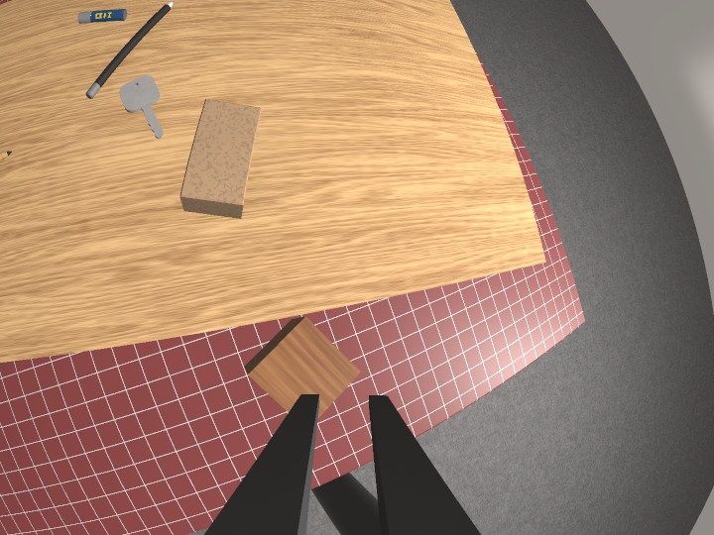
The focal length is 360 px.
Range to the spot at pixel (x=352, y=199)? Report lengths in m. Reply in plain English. The z-distance from the camera to the spot at pixel (x=352, y=199) is 0.248 m.
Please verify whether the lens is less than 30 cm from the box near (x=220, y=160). yes
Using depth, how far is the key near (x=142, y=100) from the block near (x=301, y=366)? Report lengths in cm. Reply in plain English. The Euclidean distance from the key near (x=142, y=100) to the block near (x=301, y=366) measures 20.7 cm.
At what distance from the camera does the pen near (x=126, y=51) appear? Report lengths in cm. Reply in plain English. Along the camera's viewing axis, the pen near (x=126, y=51) is 19.8 cm out.
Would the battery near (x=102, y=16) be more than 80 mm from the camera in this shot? yes
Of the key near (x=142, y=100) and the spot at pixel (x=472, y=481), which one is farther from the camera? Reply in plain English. Seen from the camera, of the spot at pixel (x=472, y=481) and the key near (x=142, y=100) the further one is the spot at pixel (x=472, y=481).
